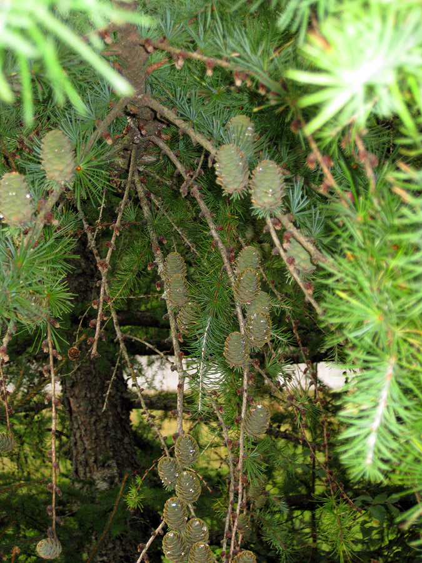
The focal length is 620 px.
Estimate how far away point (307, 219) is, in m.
0.42
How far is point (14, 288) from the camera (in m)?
0.38
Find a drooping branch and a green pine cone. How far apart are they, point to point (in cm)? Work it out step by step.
Drooping branch: pixel (168, 303), depth ≈ 50.1 cm
Green pine cone: pixel (57, 157), depth ≈ 37.4 cm
Difference across the image ≈ 11.0 cm
Depth difference = 50.1 − 37.4 = 12.7 cm
Straight-line distance = √(difference across the image² + depth difference²) = √(11.0² + 12.7²) = 16.8 cm
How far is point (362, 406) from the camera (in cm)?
31.5
